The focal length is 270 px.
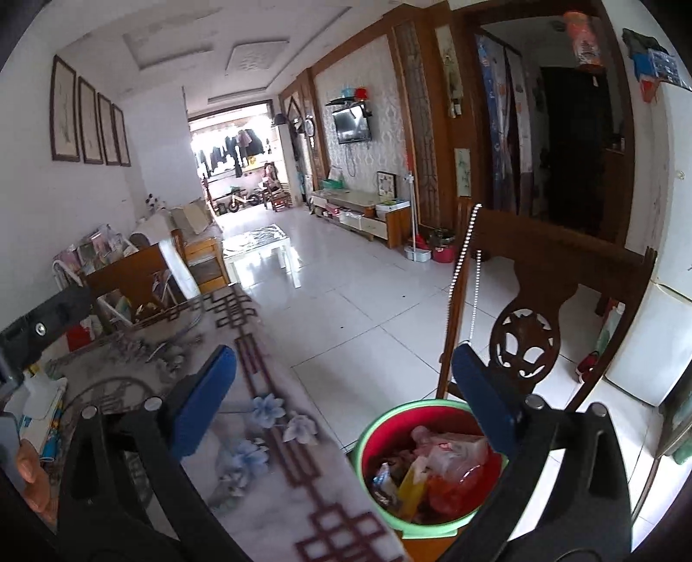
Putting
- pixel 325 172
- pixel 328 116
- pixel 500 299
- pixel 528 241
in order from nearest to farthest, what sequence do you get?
pixel 528 241 < pixel 500 299 < pixel 328 116 < pixel 325 172

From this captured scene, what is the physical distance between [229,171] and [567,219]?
19.324 ft

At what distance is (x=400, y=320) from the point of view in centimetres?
163.4

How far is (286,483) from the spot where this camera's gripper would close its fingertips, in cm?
26.6

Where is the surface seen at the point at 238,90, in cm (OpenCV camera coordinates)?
(-182.9, -313.0, 355.7)

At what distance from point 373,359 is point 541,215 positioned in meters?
2.867

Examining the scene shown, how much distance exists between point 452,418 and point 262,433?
0.327 metres

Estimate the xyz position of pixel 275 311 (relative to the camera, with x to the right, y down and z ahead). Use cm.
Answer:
(-51.2, 30.6, 194.2)

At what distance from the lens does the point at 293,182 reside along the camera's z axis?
4.873 metres

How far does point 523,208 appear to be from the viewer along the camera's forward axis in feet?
7.700

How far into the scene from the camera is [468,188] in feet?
6.405

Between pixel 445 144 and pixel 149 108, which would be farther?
pixel 149 108

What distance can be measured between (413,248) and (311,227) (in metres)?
1.757

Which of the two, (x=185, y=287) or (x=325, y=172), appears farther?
(x=325, y=172)

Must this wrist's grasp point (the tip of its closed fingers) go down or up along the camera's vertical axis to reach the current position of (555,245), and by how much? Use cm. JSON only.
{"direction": "up", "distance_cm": 8.1}

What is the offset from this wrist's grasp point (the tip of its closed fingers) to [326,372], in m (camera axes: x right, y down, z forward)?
(-0.095, 0.506, 1.219)

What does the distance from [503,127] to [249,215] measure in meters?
4.655

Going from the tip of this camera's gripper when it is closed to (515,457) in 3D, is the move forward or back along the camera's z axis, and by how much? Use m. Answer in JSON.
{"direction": "back", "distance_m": 0.083}

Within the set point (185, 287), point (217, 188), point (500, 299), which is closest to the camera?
point (185, 287)

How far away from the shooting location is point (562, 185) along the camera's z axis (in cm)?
238.4

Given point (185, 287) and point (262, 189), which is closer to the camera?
point (185, 287)

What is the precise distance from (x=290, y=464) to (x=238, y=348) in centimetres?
28.3

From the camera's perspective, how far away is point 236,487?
239 mm

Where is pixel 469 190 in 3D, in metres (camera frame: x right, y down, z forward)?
(1.038, -0.665, 1.951)

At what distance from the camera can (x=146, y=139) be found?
2.468 metres

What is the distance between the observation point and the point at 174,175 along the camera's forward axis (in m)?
2.974

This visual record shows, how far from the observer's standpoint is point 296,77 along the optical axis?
3558 mm
